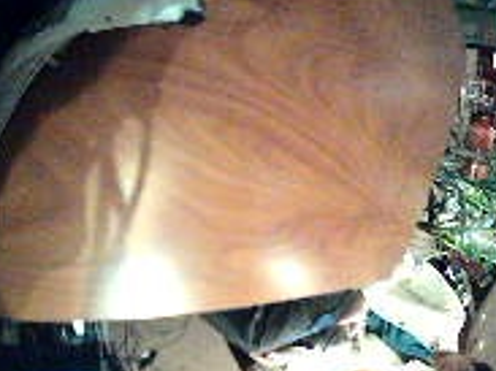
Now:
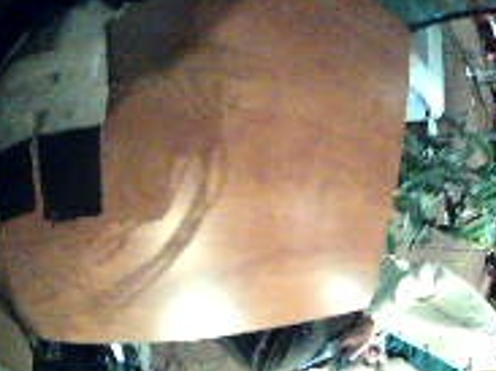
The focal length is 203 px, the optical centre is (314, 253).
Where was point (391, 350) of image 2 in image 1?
[369, 326]
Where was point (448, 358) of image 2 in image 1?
[420, 336]
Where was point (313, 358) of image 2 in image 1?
[305, 332]
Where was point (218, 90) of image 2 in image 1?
[391, 43]
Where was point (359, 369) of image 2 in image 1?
[339, 344]
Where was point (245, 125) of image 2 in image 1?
[396, 87]
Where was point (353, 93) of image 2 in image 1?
[439, 97]
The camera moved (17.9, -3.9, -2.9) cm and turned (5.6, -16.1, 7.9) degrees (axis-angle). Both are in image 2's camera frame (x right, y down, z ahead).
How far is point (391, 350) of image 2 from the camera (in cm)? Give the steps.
Match in image 1: (369, 326)
Lens distortion: too large to triangulate
Depth ≈ 70.6 cm
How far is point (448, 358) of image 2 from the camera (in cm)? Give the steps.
Match in image 1: (420, 336)
Lens distortion: too large to triangulate
Depth ≈ 55.7 cm
